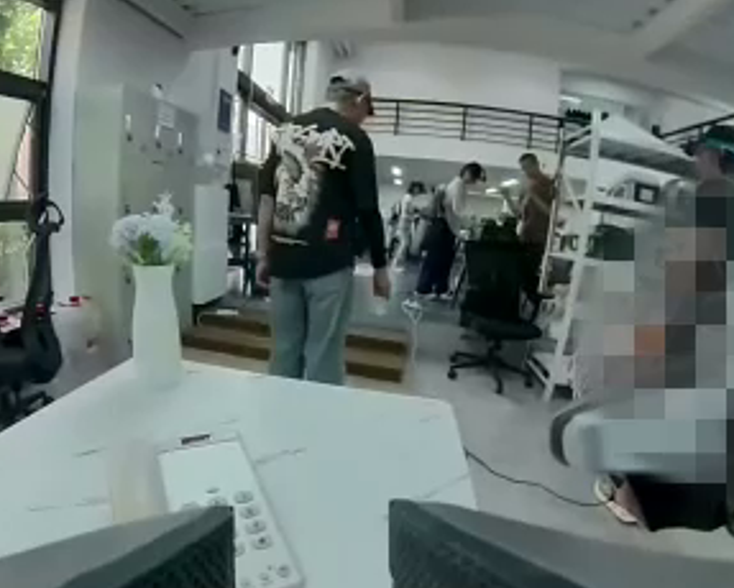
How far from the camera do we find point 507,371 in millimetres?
3117

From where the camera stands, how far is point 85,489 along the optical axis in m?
0.359

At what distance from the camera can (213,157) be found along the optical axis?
3903 millimetres

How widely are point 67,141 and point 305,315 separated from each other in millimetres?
2067

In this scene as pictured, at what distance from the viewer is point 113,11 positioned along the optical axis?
2125mm

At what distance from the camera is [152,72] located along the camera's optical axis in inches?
106.51

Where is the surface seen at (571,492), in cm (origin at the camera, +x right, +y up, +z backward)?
(99.4, -91.1, -161.3)

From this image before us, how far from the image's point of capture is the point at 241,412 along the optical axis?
617mm

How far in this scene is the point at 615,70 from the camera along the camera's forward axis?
2.715 metres

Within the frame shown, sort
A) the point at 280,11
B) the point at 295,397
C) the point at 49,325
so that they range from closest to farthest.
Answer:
the point at 295,397 < the point at 49,325 < the point at 280,11

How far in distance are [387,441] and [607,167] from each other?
2877 mm

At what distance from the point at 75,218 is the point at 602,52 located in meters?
4.110

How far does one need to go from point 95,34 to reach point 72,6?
26.9 centimetres

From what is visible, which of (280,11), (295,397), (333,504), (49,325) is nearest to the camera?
(333,504)

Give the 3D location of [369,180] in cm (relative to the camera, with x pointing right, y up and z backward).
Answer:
(1.4, 42.6, -142.8)

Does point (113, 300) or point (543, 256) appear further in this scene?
point (543, 256)

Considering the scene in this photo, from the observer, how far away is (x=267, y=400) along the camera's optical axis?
68.0 centimetres

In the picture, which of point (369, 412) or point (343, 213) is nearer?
point (369, 412)

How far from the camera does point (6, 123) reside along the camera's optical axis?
1.781 metres

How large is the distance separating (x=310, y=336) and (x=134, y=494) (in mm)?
1245

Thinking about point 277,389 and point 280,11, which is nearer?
point 277,389

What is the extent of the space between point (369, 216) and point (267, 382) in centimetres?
87.7

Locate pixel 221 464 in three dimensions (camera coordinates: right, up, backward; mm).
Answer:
(-164, -195, -394)
